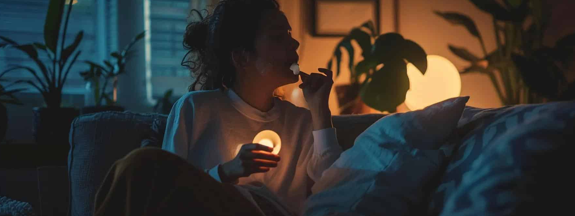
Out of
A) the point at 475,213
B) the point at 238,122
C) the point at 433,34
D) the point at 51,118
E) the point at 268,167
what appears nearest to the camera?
the point at 475,213

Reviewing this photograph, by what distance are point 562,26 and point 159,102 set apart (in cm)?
251

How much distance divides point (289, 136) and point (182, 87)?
75.4 inches

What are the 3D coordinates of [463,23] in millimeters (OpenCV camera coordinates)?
(1033, -491, 2909)

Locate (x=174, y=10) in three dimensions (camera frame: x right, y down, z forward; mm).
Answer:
(-698, -602, 3068)

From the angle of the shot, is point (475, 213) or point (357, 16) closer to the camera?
point (475, 213)

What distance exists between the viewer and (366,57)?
2.26 metres

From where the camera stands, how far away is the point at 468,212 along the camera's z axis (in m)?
0.78

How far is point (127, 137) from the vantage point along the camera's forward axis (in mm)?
1409

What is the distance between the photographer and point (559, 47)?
2.74 meters

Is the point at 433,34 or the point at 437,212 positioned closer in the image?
the point at 437,212

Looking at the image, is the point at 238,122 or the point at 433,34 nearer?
the point at 238,122

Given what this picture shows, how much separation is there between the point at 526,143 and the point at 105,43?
2586 mm

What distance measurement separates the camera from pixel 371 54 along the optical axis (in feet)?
7.24

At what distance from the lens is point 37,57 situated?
6.61 ft

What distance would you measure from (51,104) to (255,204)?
4.46 ft

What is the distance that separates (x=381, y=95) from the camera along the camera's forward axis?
2.18m

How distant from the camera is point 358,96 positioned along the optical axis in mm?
2709

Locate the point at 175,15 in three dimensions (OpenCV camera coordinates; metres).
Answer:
(-0.69, -0.57, 3.07)

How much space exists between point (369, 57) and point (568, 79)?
1.67 meters

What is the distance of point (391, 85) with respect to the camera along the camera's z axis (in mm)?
2145

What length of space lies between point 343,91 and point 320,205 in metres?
1.78

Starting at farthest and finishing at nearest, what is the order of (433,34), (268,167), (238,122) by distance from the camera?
(433,34) → (238,122) → (268,167)
